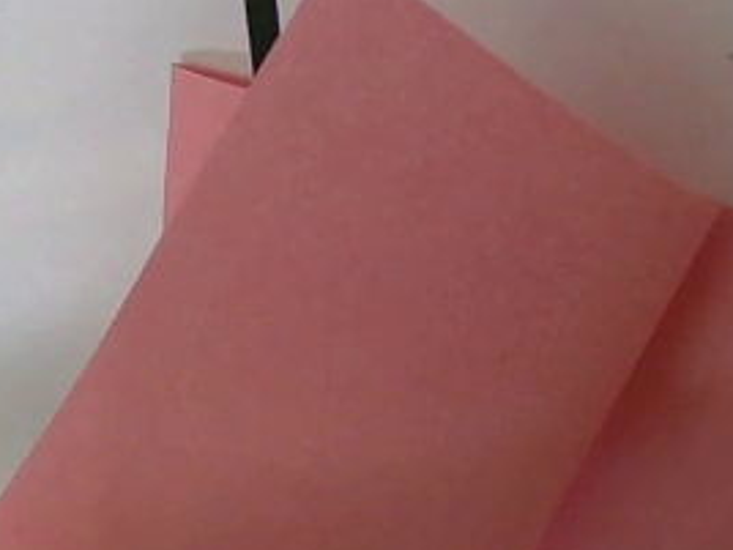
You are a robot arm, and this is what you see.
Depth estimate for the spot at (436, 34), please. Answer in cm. 8.9 cm
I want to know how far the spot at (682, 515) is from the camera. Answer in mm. 88 mm
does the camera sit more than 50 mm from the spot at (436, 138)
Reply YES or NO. YES
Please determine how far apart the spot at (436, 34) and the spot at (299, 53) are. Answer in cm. 1.2 cm
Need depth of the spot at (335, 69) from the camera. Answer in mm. 92 mm
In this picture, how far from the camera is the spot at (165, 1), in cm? 11.0 cm
